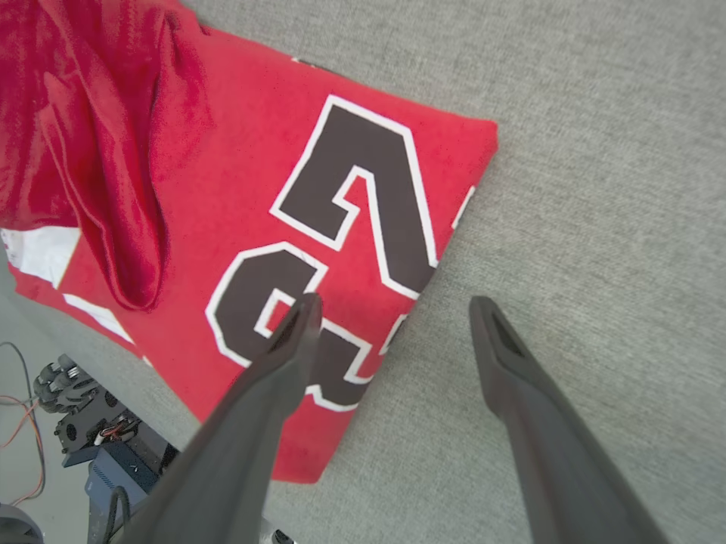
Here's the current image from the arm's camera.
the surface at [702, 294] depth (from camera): 0.105 m
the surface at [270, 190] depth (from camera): 0.134 m
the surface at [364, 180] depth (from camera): 0.123 m
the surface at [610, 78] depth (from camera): 0.112 m
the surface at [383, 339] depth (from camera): 0.125 m
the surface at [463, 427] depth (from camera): 0.136 m
